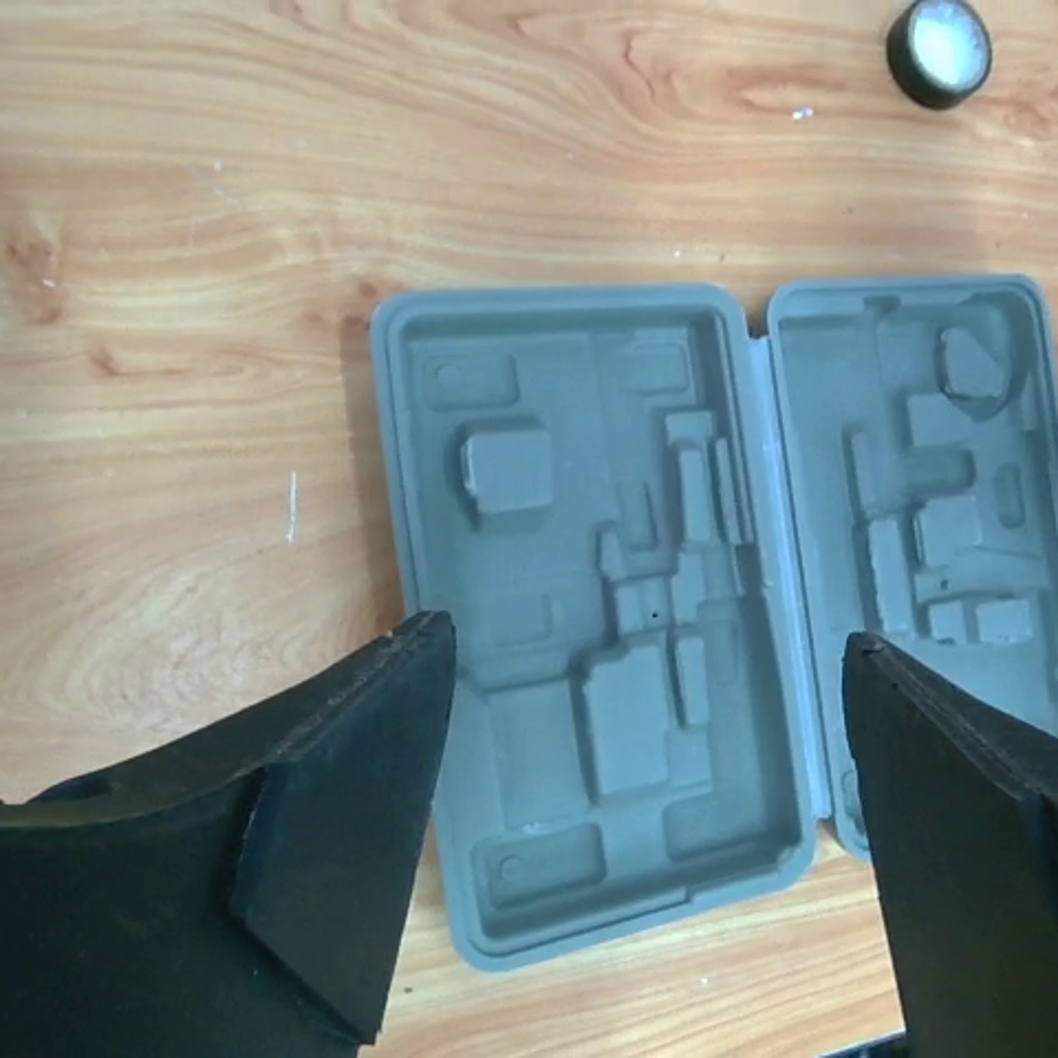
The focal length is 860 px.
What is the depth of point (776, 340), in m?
0.299
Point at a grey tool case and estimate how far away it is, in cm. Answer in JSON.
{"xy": [660, 505], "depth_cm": 28.7}
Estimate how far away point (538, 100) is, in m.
0.296
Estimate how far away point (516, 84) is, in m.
0.294
